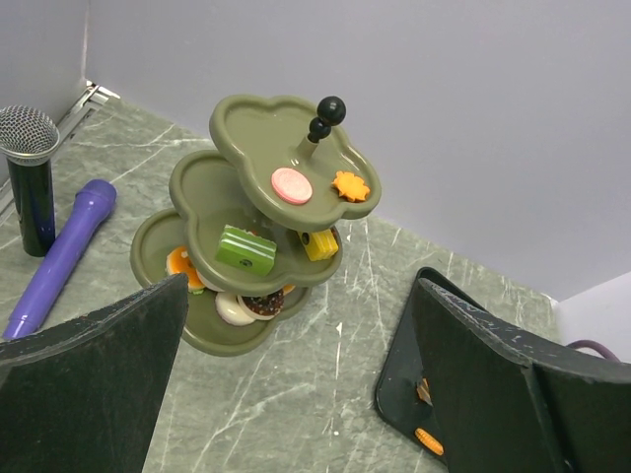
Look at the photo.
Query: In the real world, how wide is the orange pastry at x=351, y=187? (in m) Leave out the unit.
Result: 0.040
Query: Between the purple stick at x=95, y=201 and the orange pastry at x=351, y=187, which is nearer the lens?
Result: orange pastry
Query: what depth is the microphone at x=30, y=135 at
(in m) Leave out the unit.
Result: 0.343
